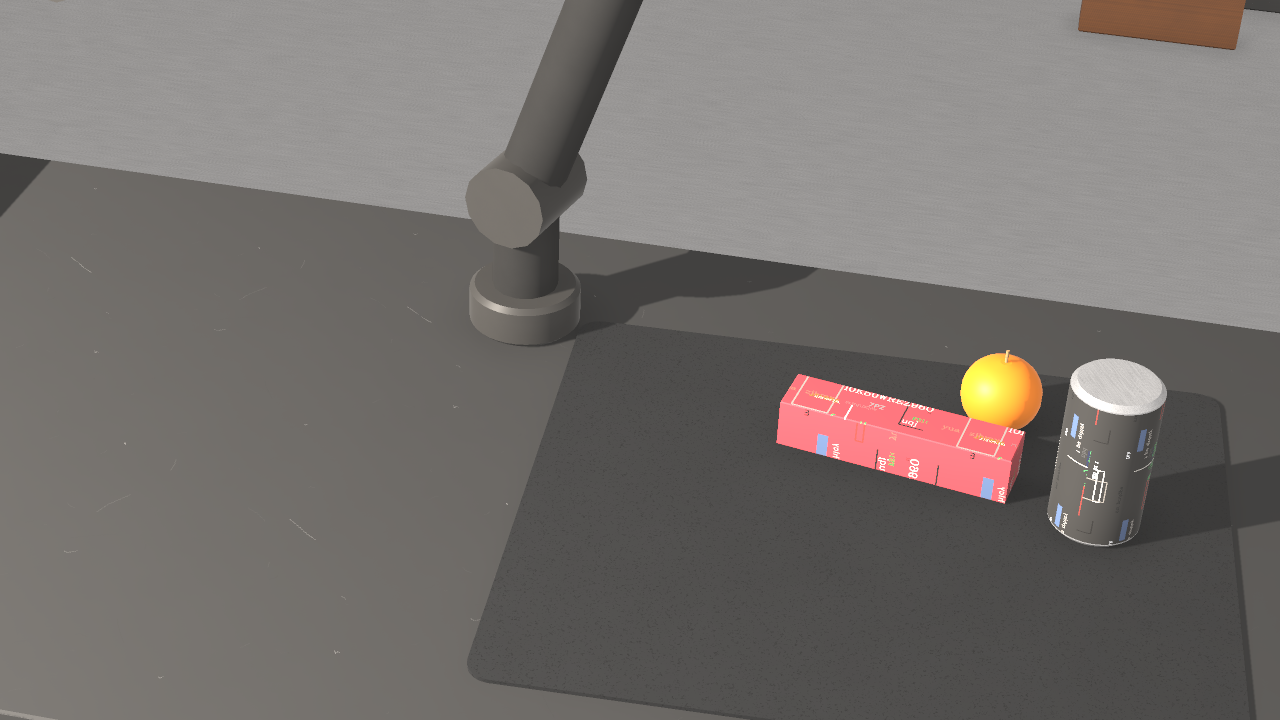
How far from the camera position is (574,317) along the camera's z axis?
5.885ft

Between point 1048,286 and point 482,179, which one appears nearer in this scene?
point 482,179

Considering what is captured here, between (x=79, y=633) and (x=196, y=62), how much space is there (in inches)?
102.21

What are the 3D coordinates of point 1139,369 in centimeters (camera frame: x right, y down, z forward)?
(34.8, 0.7, 156.4)

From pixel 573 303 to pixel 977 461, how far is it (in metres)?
0.36

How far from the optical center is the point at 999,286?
134.93 inches

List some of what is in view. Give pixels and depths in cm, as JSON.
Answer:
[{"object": "can", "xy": [1106, 451], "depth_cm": 154.4}]

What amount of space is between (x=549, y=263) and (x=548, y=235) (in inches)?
1.04

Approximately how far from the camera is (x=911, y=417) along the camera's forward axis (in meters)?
1.65

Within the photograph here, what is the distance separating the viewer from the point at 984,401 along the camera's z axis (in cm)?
167.5

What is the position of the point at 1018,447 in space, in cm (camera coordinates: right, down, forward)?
(27.4, 6.3, 162.6)

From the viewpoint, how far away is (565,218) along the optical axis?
3.54m

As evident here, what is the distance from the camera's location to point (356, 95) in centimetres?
386.4

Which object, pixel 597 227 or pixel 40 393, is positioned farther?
pixel 597 227

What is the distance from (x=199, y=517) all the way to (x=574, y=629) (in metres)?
0.29

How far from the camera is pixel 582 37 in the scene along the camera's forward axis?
63.96 inches

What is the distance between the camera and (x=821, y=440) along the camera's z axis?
1665 millimetres

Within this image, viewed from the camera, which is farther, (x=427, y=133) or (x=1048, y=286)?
(x=427, y=133)
